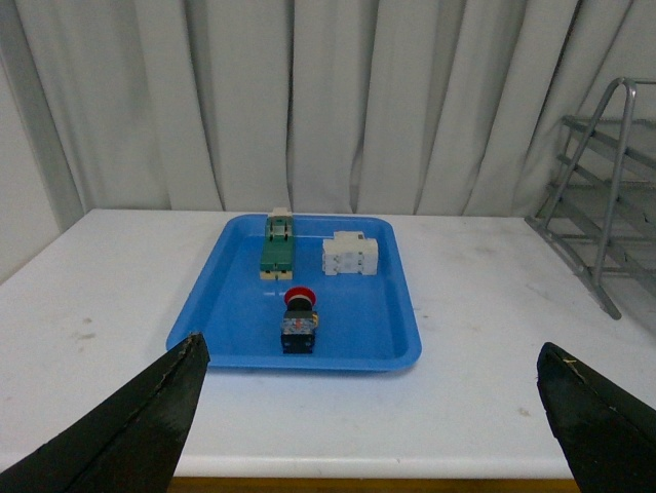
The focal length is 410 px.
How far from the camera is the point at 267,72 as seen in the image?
2.036 feet

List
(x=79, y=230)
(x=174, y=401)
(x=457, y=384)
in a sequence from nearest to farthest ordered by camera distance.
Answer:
(x=174, y=401) < (x=457, y=384) < (x=79, y=230)

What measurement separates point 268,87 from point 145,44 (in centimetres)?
18.7

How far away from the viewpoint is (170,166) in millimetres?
708

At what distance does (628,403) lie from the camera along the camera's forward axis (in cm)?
7.6

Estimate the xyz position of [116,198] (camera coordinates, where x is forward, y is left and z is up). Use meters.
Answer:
(0.753, 0.390, 0.088)

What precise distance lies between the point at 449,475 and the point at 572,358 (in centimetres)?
30.8

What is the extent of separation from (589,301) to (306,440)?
425 millimetres

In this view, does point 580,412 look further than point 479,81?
No

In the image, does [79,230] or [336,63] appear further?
[79,230]

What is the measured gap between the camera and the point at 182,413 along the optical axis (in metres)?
0.087

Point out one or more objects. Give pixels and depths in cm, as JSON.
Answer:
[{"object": "plain blue tray", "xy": [371, 319], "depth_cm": 50.6}, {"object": "button", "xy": [298, 319], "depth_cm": 45.2}]

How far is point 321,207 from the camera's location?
0.760 m

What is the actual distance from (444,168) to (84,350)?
58.4cm

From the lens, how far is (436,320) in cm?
51.3

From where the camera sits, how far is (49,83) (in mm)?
636

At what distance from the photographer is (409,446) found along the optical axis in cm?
35.8

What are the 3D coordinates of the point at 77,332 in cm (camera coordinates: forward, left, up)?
(48.1, 29.7, -10.2)
